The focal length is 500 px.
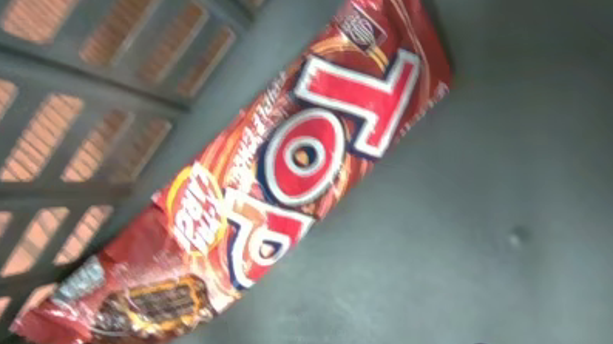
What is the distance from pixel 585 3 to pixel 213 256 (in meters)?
0.148

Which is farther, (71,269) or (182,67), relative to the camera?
(71,269)

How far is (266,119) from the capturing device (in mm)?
156

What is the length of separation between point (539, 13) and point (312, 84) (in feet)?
0.267

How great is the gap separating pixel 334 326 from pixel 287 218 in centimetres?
5.0

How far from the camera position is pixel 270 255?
167 mm

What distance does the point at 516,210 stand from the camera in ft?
0.569

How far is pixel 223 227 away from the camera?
0.556 ft

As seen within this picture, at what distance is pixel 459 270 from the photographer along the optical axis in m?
0.177

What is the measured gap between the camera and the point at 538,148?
0.564 feet

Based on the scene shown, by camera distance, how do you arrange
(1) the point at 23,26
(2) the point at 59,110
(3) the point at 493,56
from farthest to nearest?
(3) the point at 493,56 → (2) the point at 59,110 → (1) the point at 23,26

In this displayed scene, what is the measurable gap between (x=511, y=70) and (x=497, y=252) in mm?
62

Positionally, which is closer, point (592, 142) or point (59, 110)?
point (59, 110)

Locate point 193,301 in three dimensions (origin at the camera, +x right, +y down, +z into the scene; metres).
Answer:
(-0.040, 0.046, 0.174)

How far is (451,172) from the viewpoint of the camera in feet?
0.578

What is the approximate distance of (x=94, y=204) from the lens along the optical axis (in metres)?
0.163

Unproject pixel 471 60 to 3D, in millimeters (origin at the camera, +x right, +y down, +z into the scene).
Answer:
(55, -37, 174)

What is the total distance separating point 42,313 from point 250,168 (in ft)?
0.289

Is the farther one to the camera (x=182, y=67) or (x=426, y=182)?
(x=426, y=182)

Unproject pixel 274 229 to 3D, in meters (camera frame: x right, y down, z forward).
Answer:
(-0.011, 0.019, 0.164)

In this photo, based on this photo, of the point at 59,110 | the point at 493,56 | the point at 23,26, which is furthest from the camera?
the point at 493,56

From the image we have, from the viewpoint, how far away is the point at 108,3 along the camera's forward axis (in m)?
0.109

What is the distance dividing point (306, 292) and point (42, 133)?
10.7 centimetres
